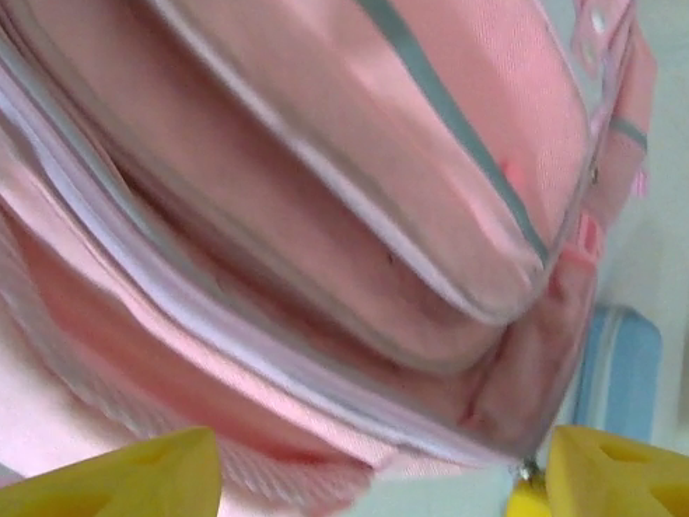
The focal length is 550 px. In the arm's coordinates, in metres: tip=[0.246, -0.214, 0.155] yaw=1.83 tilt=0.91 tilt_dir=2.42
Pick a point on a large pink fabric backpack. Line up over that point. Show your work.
Large pink fabric backpack: at (277, 180)
Spot straight below the gripper: (194, 393)
Error right in the image ≈ 0.032 m
Error up in the image ≈ 0.058 m
Image right, in the arm's axes = (cos(yaw), sin(yaw)) = (cos(1.83), sin(1.83)) = (-0.256, 0.967)
Image up, in the arm's axes = (-sin(yaw), cos(yaw)) = (-0.967, -0.256)
Move = error right × image right + error up × image up = 0.032 × (-0.256, 0.967) + 0.058 × (-0.967, -0.256) = (-0.064, 0.016) m
New position = tip + move = (0.246, -0.214) + (-0.064, 0.016) = (0.182, -0.198) m
Length of the move = √((-0.064)² + 0.016²) = 0.066 m
Already lined up (within 0.02 m)? 0.066 ≥ 0.02, so no
